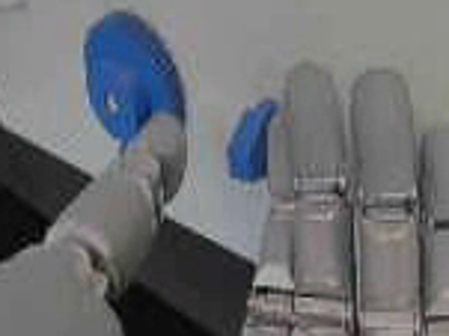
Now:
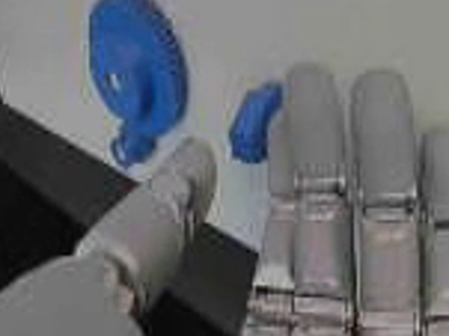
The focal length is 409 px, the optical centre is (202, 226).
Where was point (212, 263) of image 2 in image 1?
[214, 277]
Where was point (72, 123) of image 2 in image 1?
[72, 146]
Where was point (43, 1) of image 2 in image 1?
[39, 27]
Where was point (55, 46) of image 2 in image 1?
[52, 71]
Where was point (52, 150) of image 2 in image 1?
[53, 173]
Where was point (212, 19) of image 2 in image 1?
[207, 39]
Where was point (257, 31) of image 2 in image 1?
[251, 49]
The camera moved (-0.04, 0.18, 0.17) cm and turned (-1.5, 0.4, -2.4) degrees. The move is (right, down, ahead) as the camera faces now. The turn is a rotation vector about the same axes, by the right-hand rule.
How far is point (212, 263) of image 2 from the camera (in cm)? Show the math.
Same point in image 1: (214, 277)
Lens distortion: too large to triangulate
Depth ≈ 25.5 cm
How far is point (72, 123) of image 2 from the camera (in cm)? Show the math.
Same point in image 1: (72, 146)
Lens distortion: too large to triangulate
Depth ≈ 27.7 cm
